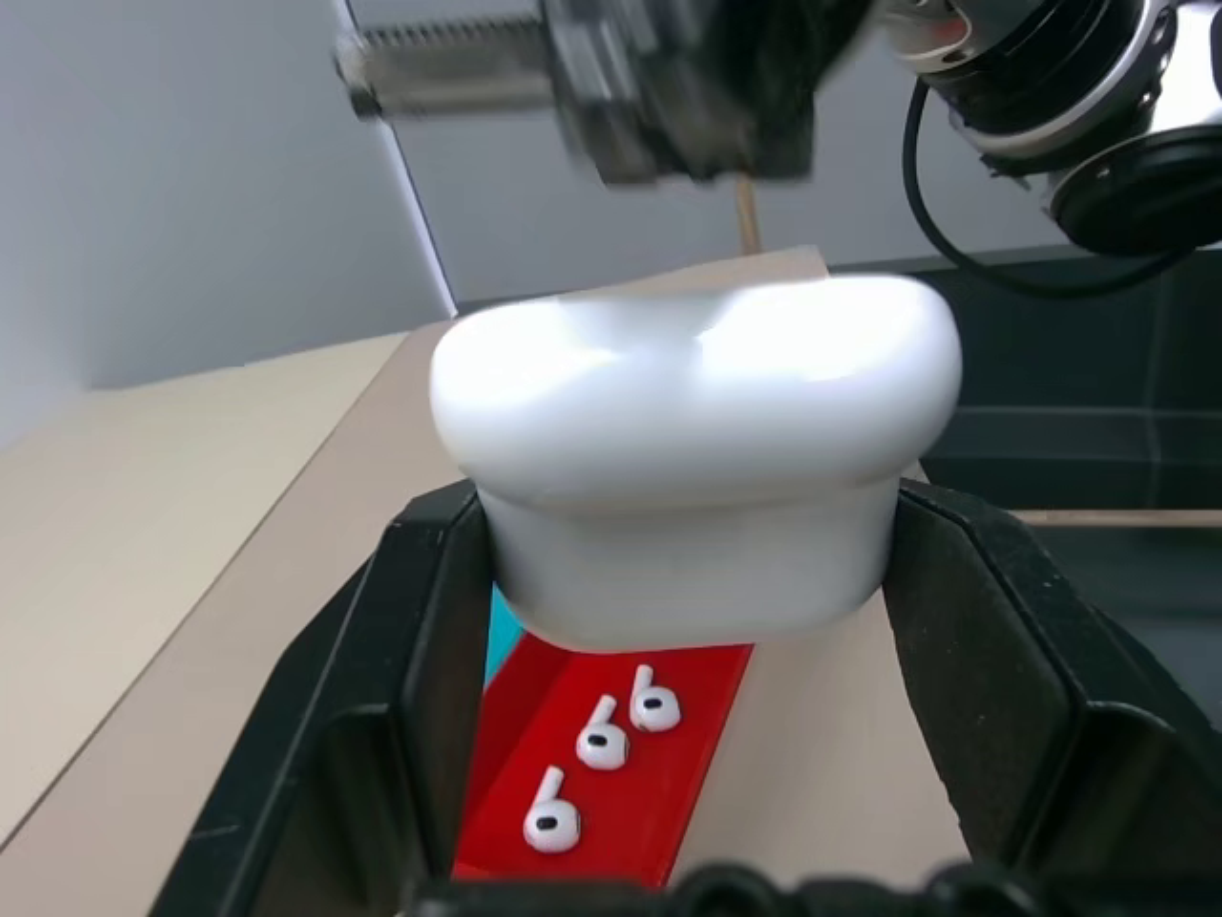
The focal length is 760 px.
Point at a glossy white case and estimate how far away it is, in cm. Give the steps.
Location: (684, 463)
Edges: (477, 484), (922, 449)
Span in the image = sqrt((922 - 477)^2 + (484 - 449)^2) = 446 px
Physical span ≈ 4.5 cm
Distance = focal length * physical span / span in the image = 760 * 4.5 / 446 = 7.7 cm
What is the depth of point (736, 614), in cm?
9.2
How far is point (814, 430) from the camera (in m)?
0.07
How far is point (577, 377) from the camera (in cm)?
7.3
